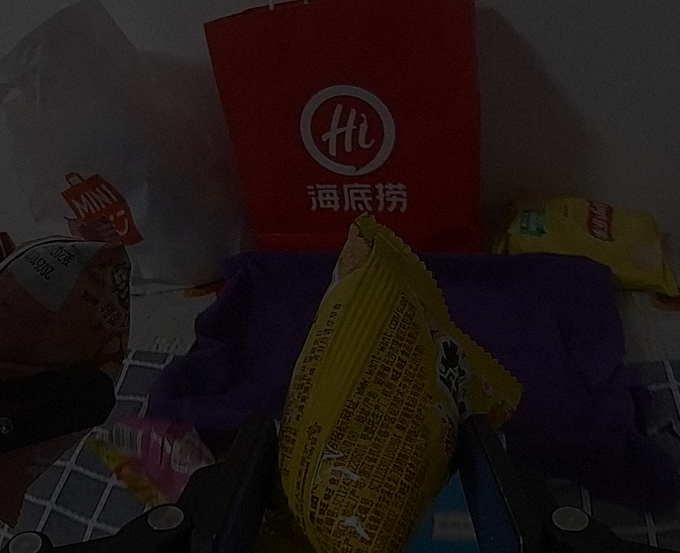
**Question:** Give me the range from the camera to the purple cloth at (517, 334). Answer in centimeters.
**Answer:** 38.1 cm.

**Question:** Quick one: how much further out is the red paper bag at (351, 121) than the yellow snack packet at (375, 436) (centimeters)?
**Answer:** 31.2 cm.

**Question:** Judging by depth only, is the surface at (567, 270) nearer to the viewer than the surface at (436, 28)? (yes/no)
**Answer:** No.

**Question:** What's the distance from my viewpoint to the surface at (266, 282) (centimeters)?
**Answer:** 47.2 cm.

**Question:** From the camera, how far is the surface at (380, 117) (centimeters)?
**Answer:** 39.2 cm.

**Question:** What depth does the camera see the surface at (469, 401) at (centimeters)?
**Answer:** 11.2 cm.

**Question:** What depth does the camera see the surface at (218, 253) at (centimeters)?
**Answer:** 50.6 cm.

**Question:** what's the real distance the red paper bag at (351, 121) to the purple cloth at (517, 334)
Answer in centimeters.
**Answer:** 22.6 cm.

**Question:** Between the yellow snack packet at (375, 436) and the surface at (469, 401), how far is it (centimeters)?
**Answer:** 3.3 cm.

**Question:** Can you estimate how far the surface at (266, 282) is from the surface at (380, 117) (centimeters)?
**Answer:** 19.1 cm.

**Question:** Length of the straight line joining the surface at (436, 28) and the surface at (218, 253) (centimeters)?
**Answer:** 31.2 cm.

